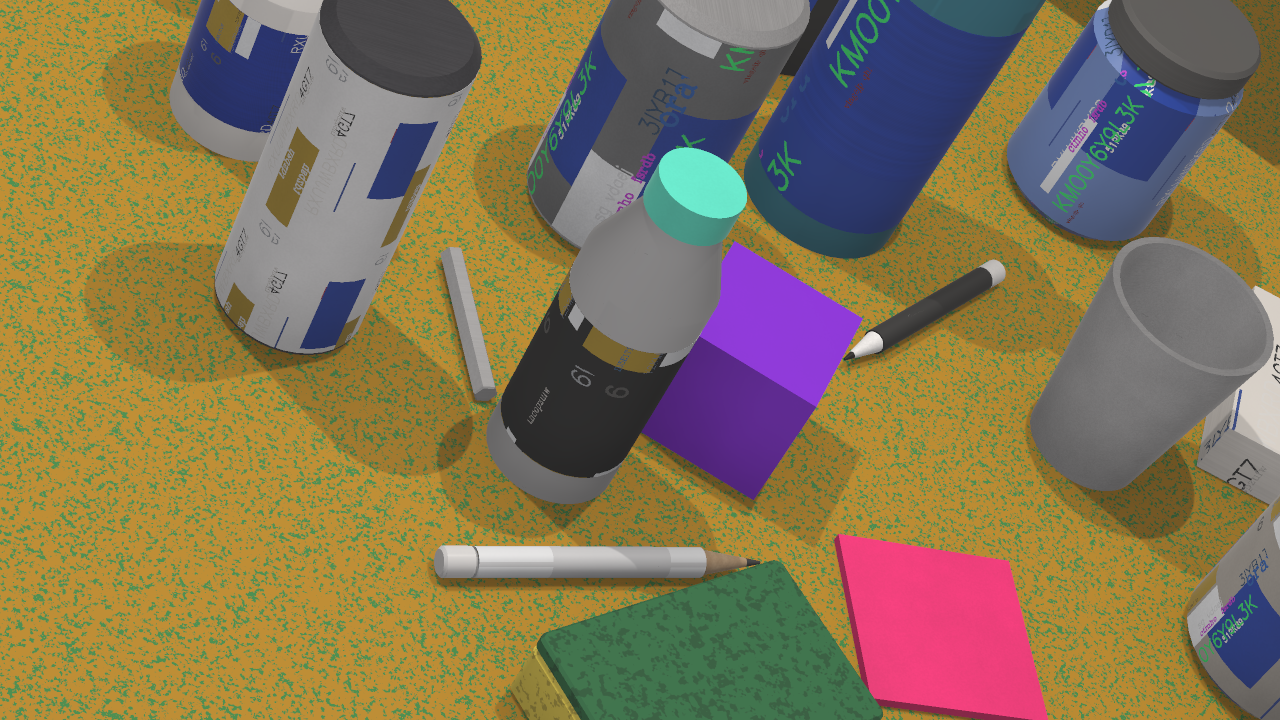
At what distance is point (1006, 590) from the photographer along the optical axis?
94.2cm

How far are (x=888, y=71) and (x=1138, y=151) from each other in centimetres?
14.7

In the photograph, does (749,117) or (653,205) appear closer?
(653,205)

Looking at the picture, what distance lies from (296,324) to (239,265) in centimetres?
2.7

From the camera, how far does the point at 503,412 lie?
88.5cm

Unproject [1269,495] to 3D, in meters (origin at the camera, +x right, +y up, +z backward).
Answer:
(0.249, -0.054, -1.032)

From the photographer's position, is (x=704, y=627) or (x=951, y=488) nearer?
(x=704, y=627)

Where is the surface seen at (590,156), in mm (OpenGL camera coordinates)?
(-18, 74, -948)

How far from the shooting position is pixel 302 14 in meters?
0.892

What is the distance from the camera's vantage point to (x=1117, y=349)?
0.952m

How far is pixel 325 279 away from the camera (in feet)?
2.813

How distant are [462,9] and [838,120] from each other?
0.540ft

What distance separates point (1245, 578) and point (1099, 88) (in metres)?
0.226

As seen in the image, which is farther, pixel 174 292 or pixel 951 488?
pixel 951 488

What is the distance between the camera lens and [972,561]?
0.945 m

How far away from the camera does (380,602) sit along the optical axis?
0.835 meters

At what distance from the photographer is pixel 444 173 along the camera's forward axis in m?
0.978
